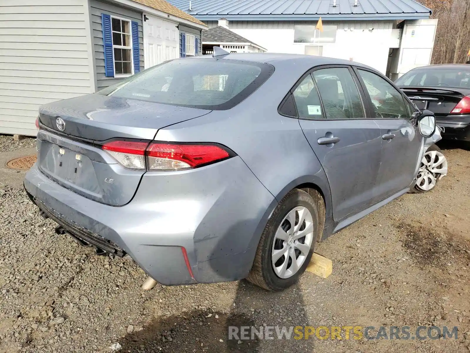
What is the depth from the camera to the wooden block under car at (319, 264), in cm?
281.6
